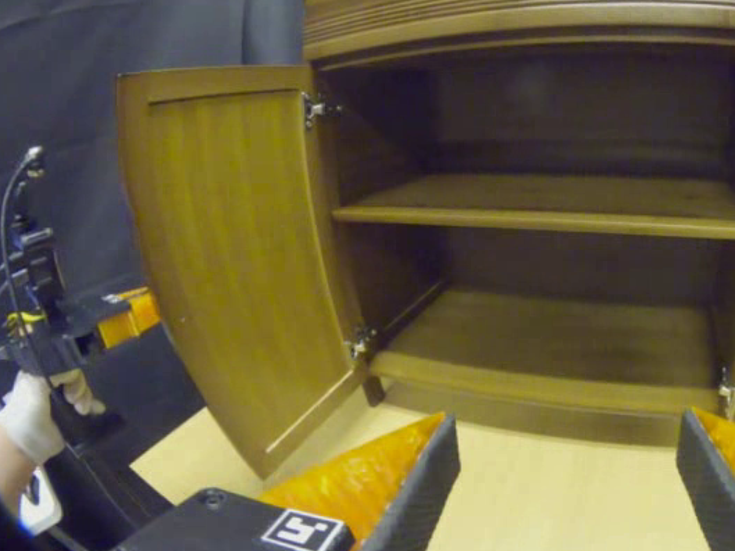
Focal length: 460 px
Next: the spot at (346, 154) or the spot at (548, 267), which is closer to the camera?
spot at (346, 154)
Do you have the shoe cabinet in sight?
Yes.
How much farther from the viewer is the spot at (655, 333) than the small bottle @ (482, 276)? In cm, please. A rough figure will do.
Can't see any small bottle.
